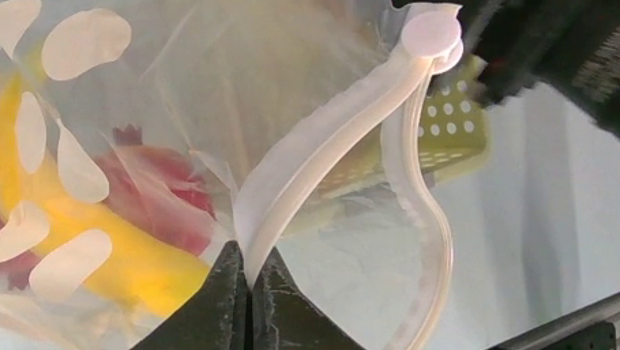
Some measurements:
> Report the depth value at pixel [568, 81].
257 millimeters
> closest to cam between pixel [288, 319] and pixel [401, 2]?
pixel [288, 319]
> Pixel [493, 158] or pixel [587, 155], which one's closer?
pixel [493, 158]
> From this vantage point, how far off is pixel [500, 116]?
583 millimeters
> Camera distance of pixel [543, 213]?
624 millimeters
